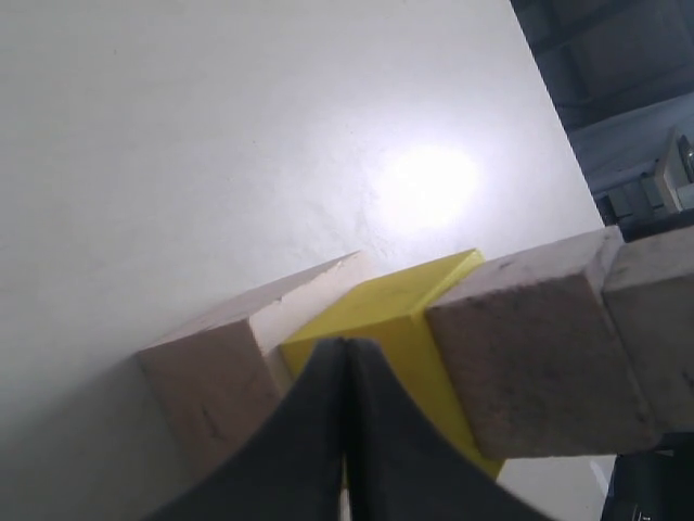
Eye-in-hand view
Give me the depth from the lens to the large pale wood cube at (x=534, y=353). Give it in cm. 14.9 cm or so.
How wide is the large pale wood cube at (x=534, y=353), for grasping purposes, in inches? About 2.0 in across.
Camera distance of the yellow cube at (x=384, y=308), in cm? Roughly 18.1 cm.
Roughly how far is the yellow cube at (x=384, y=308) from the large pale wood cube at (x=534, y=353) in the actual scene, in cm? About 5.1 cm, straight-line.
